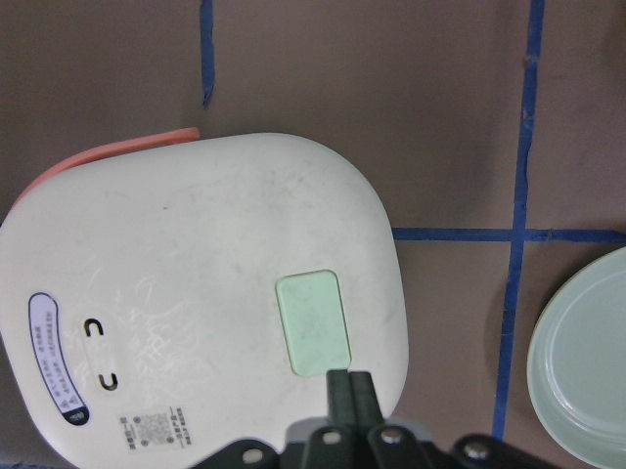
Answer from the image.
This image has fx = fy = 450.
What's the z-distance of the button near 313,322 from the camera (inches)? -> 7.3 inches
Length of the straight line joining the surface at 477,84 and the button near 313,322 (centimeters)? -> 24.4 centimeters
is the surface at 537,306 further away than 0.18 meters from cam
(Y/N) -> Y
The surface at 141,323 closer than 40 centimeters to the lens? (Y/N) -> Y
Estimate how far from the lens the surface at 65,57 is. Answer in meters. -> 0.352 meters
